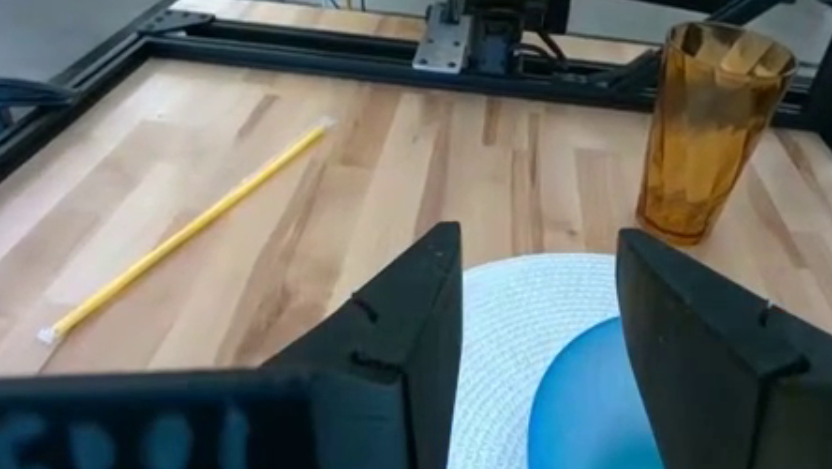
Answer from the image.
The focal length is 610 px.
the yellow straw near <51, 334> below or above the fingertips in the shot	Below
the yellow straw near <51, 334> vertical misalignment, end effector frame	Down 16.8 centimetres
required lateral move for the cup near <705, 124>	Right
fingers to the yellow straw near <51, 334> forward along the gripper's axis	19.5 centimetres
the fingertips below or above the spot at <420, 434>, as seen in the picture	Above
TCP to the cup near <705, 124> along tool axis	30.6 centimetres
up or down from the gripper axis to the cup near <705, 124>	Down
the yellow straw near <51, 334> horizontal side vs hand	Left
